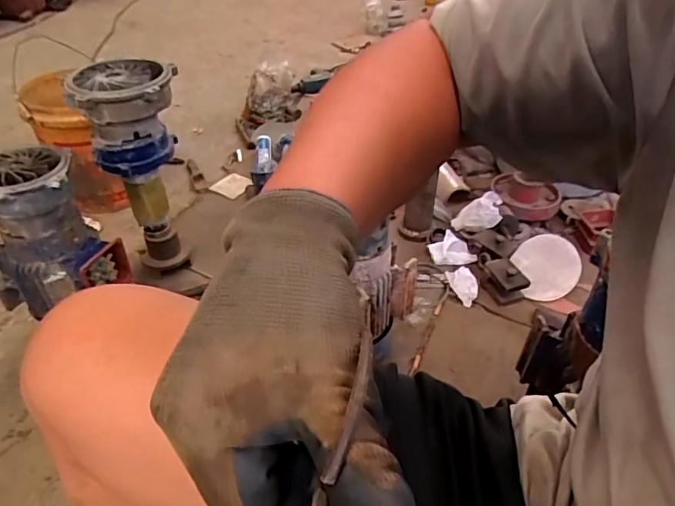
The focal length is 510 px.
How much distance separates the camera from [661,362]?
24.2 cm

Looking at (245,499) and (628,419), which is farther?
(628,419)

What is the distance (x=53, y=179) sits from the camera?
0.89 meters

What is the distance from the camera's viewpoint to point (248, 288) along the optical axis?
209 millimetres

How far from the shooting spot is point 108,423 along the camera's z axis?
13.46 inches

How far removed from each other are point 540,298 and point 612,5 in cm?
106.9

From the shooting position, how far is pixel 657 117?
0.26 m

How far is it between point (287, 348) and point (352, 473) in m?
0.05

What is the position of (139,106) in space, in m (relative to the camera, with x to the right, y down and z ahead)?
(-0.396, -0.294, 1.020)

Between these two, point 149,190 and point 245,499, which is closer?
point 245,499

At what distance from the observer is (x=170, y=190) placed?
1.73 m

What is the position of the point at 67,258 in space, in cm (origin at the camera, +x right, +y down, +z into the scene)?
(-52.2, 1.0, 98.7)

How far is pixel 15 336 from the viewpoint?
115.9cm

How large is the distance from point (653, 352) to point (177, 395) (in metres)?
0.22

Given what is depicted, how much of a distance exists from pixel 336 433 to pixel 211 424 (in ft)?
0.16

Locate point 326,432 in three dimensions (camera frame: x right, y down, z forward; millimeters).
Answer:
(-4, 65, 186)

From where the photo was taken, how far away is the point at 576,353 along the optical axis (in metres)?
0.77

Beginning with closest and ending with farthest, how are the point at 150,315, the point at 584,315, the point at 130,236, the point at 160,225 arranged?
1. the point at 150,315
2. the point at 584,315
3. the point at 160,225
4. the point at 130,236

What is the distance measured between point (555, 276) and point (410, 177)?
1020mm

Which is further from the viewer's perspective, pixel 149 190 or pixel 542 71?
pixel 149 190

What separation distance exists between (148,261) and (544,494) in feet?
3.80

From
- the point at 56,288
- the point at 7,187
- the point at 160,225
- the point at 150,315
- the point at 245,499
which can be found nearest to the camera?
the point at 245,499

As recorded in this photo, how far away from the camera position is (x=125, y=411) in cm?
34.6
